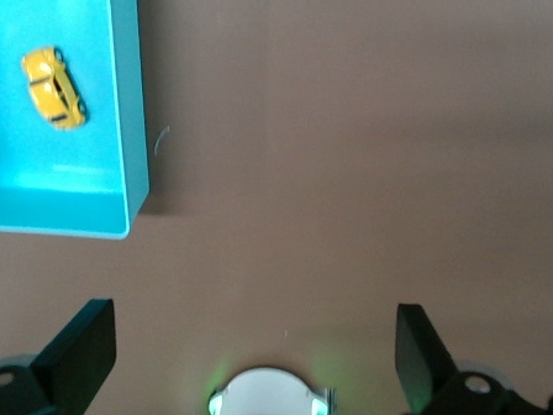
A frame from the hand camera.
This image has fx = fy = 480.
**Question:** Can I get the width of the yellow beetle car in centimetres? Return JSON.
**Answer:** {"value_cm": 4.9}

**Question:** Work out how long the yellow beetle car is. Report lengths in centimetres. Return JSON.
**Answer:** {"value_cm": 10.3}

**Question:** So how far away from us is the turquoise bin in this picture in centimetres? Return JSON.
**Answer:** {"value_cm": 54.3}

